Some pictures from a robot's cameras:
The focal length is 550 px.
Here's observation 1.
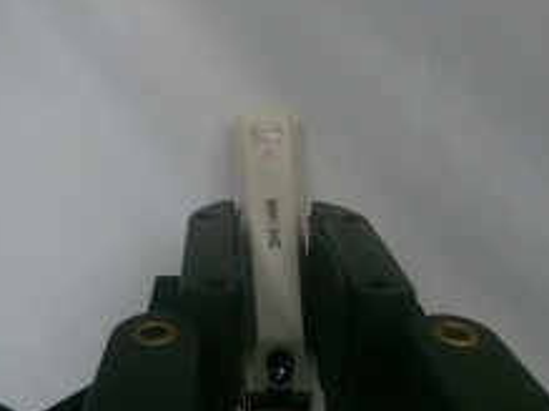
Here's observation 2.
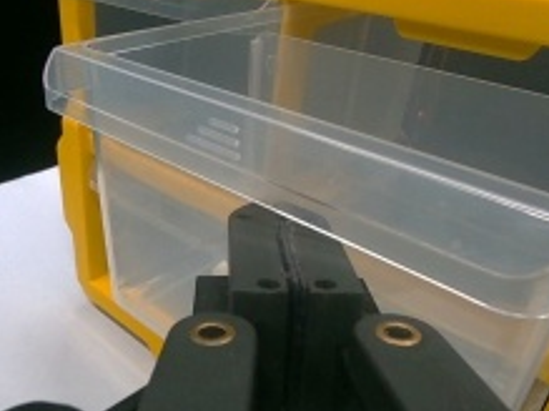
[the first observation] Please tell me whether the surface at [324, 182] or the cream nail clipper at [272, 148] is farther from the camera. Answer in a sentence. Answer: That would be the surface at [324, 182].
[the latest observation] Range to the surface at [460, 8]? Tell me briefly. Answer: Looks like 6.2 inches.
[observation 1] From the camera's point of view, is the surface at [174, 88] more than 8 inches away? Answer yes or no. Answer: No.
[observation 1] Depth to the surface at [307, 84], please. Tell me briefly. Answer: Around 5.6 inches.
